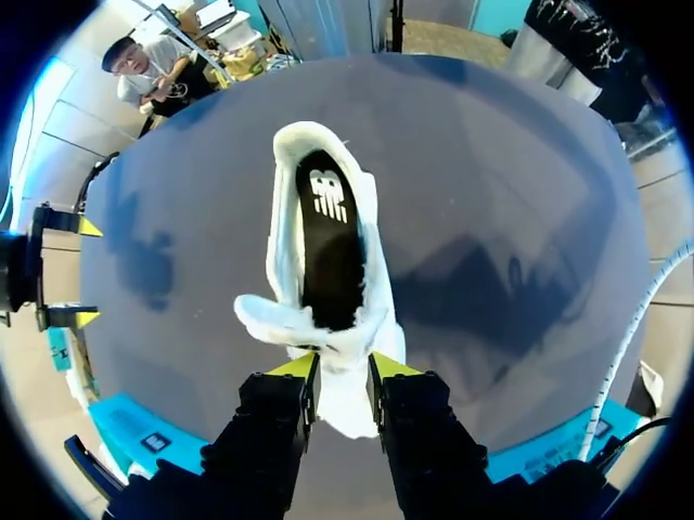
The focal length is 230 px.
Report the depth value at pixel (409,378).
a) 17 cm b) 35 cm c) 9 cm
c)
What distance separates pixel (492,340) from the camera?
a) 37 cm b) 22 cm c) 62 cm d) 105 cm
b)
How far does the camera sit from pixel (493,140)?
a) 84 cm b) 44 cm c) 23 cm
c)
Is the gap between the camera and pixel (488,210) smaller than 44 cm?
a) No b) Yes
b)
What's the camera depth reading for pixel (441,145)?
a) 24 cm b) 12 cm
a)
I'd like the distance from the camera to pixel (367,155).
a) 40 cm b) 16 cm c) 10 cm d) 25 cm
d)
